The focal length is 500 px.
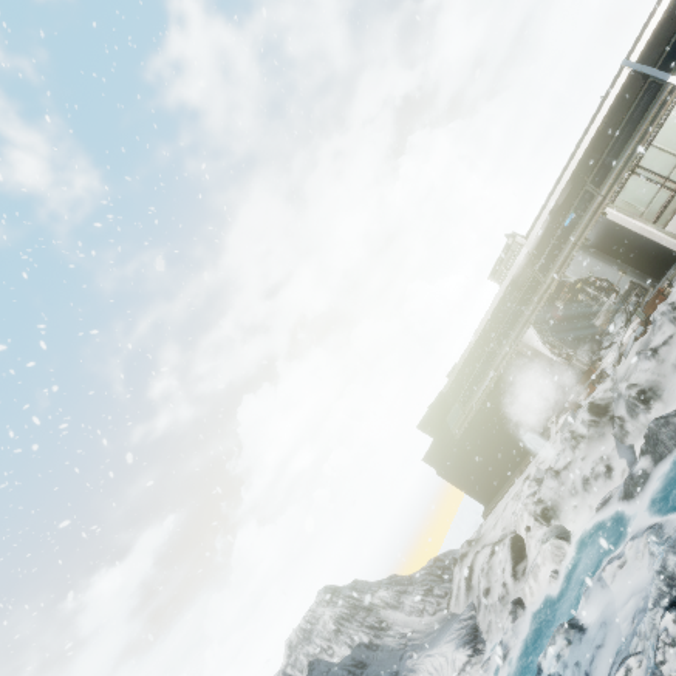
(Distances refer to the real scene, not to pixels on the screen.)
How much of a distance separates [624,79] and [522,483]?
49.5 feet

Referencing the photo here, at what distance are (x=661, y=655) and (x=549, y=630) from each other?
637 cm

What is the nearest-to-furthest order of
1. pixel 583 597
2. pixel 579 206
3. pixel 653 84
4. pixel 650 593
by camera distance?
pixel 650 593 → pixel 583 597 → pixel 653 84 → pixel 579 206

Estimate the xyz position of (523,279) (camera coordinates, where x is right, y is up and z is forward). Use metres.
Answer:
(7.83, 2.46, 19.95)

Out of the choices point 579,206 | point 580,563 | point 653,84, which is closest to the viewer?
point 580,563

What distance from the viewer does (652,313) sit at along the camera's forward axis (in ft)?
47.6

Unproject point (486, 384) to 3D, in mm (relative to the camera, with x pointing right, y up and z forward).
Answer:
(6488, -1964, 20805)

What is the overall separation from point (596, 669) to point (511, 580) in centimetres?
665

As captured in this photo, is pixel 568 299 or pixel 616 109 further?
pixel 568 299

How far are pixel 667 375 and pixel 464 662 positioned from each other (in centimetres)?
1084

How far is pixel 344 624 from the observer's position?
2177 cm

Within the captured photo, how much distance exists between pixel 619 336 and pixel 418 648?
13.9 meters

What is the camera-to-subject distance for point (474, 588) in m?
18.5

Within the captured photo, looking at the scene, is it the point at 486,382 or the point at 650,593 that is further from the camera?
the point at 486,382

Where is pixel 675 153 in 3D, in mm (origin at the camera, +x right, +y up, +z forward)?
(10091, 5482, 13824)

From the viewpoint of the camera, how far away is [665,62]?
1808 cm

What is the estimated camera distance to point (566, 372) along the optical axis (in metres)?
18.0

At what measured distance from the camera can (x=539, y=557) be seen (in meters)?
14.2

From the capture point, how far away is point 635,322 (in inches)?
610

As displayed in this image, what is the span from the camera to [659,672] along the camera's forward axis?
22.8ft

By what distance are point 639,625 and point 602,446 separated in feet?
22.7

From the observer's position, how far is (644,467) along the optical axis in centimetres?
1146
